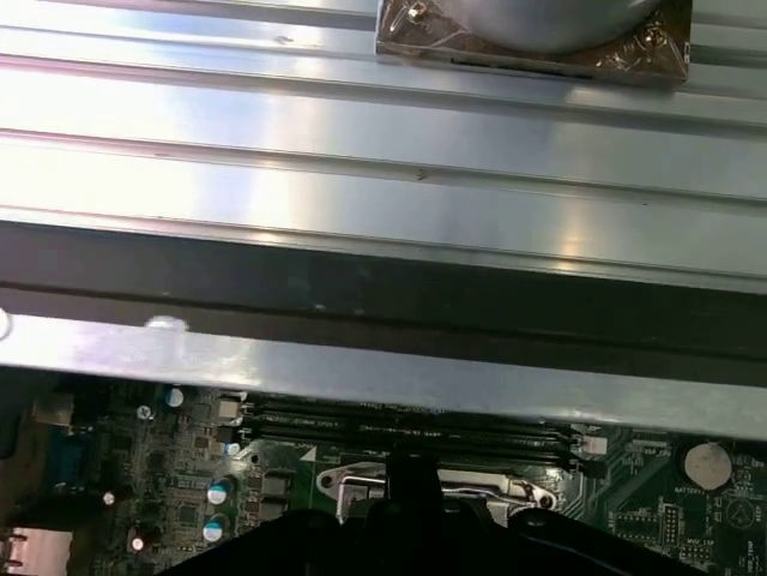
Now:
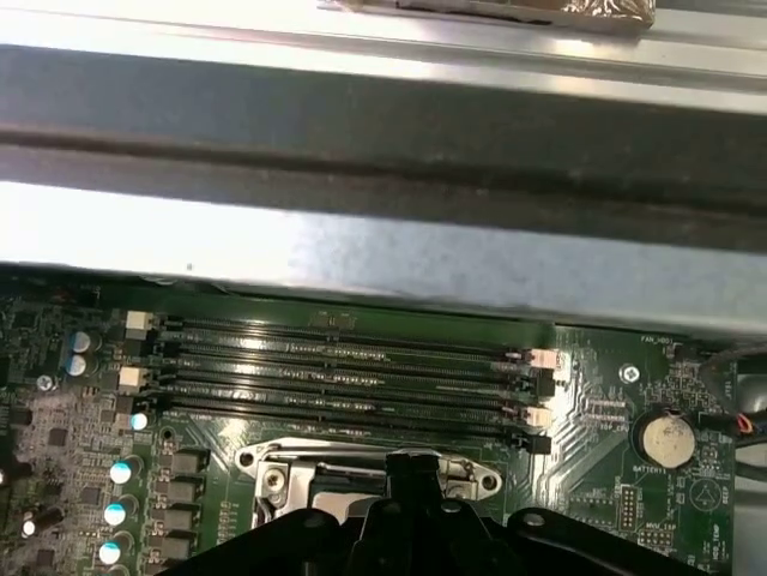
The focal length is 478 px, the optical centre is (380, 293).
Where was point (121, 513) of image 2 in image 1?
[218, 530]
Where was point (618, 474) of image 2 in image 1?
[662, 494]
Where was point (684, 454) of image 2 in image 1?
[722, 477]
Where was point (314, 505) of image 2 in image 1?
hidden
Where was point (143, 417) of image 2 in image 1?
[237, 445]
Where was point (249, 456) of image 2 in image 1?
[329, 479]
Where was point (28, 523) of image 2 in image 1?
[136, 540]
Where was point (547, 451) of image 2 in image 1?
[600, 475]
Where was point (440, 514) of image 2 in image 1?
on the gripper
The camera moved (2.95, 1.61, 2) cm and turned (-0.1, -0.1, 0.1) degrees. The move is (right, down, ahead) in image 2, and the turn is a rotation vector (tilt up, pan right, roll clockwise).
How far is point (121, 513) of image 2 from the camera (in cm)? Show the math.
Same point in image 1: (218, 530)
Lens distortion: small
With the camera's turn undone = (218, 530) rotated by (0.1, 0.1, -0.1) degrees = (219, 529)
Disparity in x = 219 - 121 = 98 px
Pixels from centre = 219 - 380 = -161 px
Depth = (focal length * move right - pixels from centre * move ahead) / disparity = (478 * 2.95 - (-161) * 2) / 98 = (1410.1 - (-322)) / 98 = 1732.1 / 98 = 17.7 cm
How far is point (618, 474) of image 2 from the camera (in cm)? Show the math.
Same point in image 1: (662, 494)
Lens distortion: small
With the camera's turn undone = (662, 494) rotated by (0.1, 0.1, -0.1) degrees = (663, 493)
Disparity in x = 663 - 618 = 45 px
Pixels from centre = 663 - 380 = 283 px
Depth = (focal length * move right - pixels from centre * move ahead) / disparity = (478 * 2.95 - 283 * 2) / 45 = (1410.1 - 566) / 45 = 844.1 / 45 = 18.8 cm
